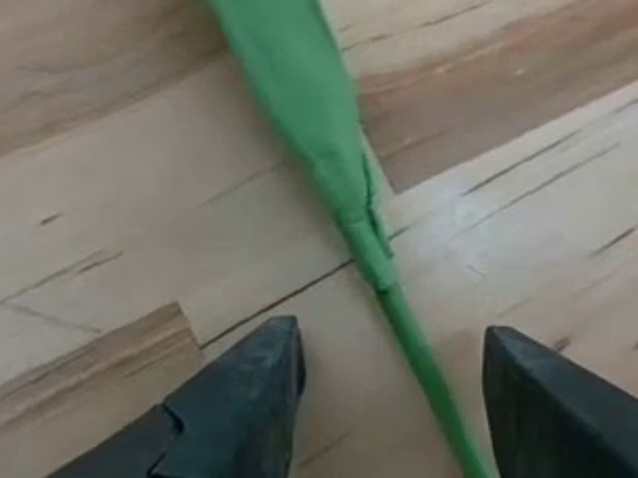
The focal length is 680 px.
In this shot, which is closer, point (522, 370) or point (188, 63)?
point (522, 370)

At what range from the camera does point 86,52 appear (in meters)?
0.096

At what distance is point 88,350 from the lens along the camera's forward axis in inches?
3.67

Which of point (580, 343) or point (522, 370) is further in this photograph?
point (580, 343)

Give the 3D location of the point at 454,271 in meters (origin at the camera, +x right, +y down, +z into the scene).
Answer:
(0.020, 0.005, 0.098)

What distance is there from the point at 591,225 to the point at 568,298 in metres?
0.011

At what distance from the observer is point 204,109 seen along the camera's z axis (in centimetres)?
9.7

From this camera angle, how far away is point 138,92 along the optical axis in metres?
0.096

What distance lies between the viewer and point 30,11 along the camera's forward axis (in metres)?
0.096

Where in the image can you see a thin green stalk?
[287,50]

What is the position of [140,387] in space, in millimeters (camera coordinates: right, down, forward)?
(-25, 21, 93)

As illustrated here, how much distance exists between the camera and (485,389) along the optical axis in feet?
0.306

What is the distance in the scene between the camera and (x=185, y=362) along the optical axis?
94 millimetres

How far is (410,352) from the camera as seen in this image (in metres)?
0.097

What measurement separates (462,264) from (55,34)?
67mm

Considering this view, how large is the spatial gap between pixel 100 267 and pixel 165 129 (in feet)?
0.070

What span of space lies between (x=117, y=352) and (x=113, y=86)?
0.037 m
